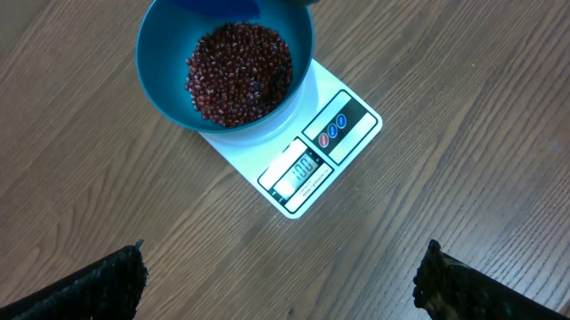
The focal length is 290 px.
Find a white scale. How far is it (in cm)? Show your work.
Position in the image: (291, 152)
Opposite edges: (247, 179), (341, 81)
Size in pixels = √((341 - 247)² + (179 - 81)²) = 136 px
Actual size ≈ 15.2 cm
Distance = focal length × actual size / size in pixels = 290 × 15.2 / 136 = 32.4 cm
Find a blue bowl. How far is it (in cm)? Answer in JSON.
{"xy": [173, 27], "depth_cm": 30.0}
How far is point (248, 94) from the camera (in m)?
0.309
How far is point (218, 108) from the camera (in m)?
0.309
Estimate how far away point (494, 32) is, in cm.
33.3
